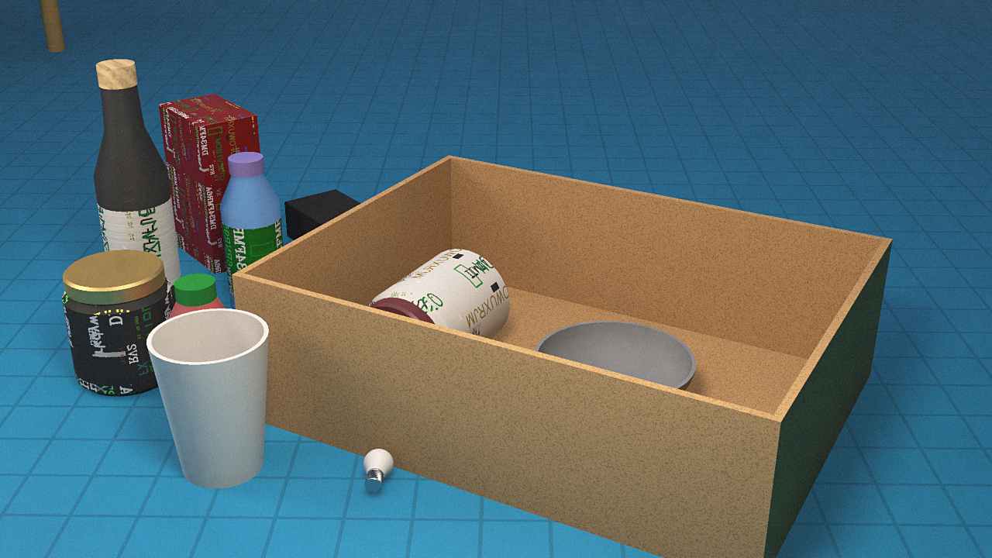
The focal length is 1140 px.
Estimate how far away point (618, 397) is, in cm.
69.0
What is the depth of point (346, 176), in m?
1.35
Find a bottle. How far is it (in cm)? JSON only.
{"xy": [132, 174], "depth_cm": 92.9}
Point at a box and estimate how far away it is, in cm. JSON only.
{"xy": [203, 168], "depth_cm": 105.3}
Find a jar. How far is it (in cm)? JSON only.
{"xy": [115, 318], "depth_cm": 86.0}
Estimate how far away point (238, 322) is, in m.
0.80
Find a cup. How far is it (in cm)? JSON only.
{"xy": [214, 392], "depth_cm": 74.3}
